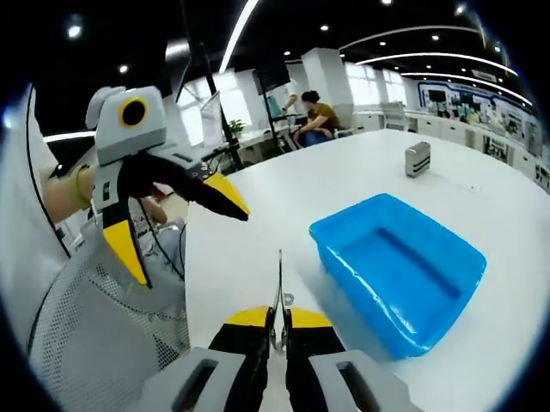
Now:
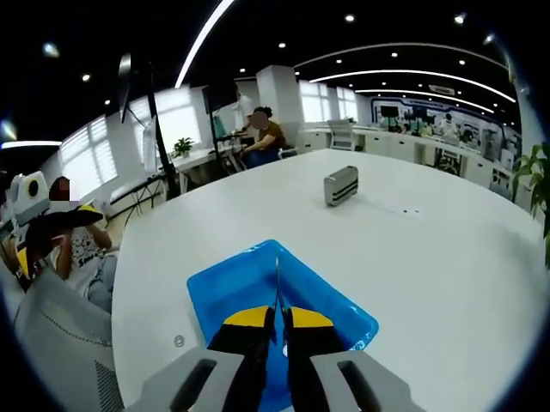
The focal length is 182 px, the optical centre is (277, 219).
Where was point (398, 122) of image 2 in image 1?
[446, 107]
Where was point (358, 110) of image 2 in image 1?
[406, 93]
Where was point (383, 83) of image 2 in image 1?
[428, 67]
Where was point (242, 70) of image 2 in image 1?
[287, 53]
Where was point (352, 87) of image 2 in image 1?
[398, 69]
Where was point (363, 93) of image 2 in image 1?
[409, 77]
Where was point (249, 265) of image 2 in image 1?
[364, 217]
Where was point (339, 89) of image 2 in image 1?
[385, 72]
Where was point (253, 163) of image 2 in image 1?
[309, 142]
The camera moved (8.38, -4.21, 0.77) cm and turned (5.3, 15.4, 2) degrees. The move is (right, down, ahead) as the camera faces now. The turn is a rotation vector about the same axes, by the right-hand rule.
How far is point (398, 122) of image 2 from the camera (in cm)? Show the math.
In image 1: (446, 107)
Lens distortion: too large to triangulate
Estimated depth ≈ 404.7 cm
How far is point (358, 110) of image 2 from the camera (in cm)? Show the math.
In image 1: (406, 93)
Lens distortion: too large to triangulate
Estimated depth ≈ 528.1 cm
